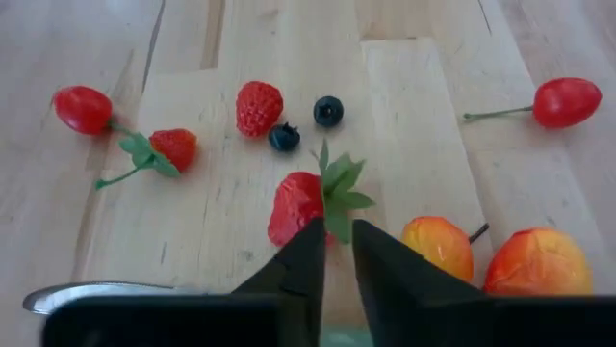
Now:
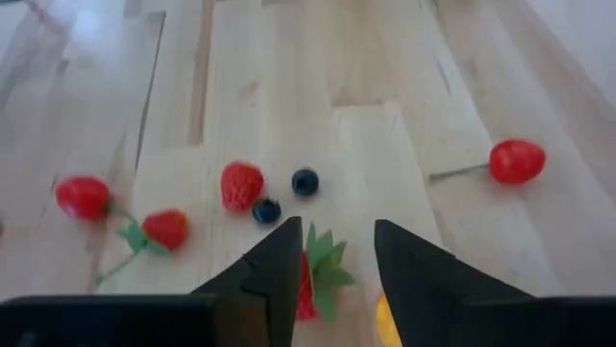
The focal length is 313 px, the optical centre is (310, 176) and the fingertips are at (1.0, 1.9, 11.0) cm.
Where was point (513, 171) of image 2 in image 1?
[561, 110]
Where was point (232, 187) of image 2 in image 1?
[248, 107]
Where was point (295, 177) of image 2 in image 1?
[317, 106]
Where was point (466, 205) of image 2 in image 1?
[503, 148]
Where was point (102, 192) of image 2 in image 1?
[106, 107]
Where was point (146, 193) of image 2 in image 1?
[154, 113]
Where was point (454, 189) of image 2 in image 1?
[491, 131]
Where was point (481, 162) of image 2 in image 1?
[523, 105]
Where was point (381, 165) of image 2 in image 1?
[412, 102]
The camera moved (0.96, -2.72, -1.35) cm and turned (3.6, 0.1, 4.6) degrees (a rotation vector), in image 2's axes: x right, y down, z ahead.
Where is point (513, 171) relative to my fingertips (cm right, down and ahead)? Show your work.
Match in image 1: (561, 110)
Lens distortion: small
With the camera's turn undone = (561, 110) rotated by (-3.6, -0.1, -4.6) degrees = (552, 111)
Parallax in y = 111 - 171 = -60 px
Pixels from centre = 111 - 176 = -65 px
Depth = (focal length * move down - pixels from centre * move ahead) / parallax = (313 * (-2.72) - (-65) * (-1.35)) / (-60) = (-851.36 - 87.75) / (-60) = -939.11 / (-60) = 15.7 cm
Right of the camera = (x - centre x) * depth / focal length = (513 - 310) * 15.7 / 313 = 10.2 cm
Down from the camera = (y - centre y) * depth / focal length = (171 - 176) * 15.7 / 313 = -0.3 cm
From the fingertips = (right, down, depth) - fingertips = (10.2, -0.3, 15.7) - (1.0, 1.9, 11.0) = (9.2, -2.2, 4.7) cm
If I closed now, would that point be between the fingertips? no
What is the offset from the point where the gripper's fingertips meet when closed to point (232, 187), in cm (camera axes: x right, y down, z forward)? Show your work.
Match in image 1: (248, 107)
Lens distortion: small
With the camera's turn undone = (248, 107) rotated by (-3.6, -0.1, -4.6) degrees = (244, 132)
Parallax in y = 132 - 187 = -55 px
Pixels from centre = 132 - 176 = -44 px
Depth = (focal length * move down - pixels from centre * move ahead) / parallax = (313 * (-2.72) - (-44) * (-1.35)) / (-55) = (-851.36 - 59.4) / (-55) = -910.76 / (-55) = 16.6 cm
Right of the camera = (x - centre x) * depth / focal length = (232 - 310) * 16.6 / 313 = -4.1 cm
Down from the camera = (y - centre y) * depth / focal length = (187 - 176) * 16.6 / 313 = 0.6 cm
From the fingertips = (right, down, depth) - fingertips = (-4.1, 0.6, 16.6) - (1.0, 1.9, 11.0) = (-5.1, -1.3, 5.6) cm
If I closed now, would that point be between the fingertips? no
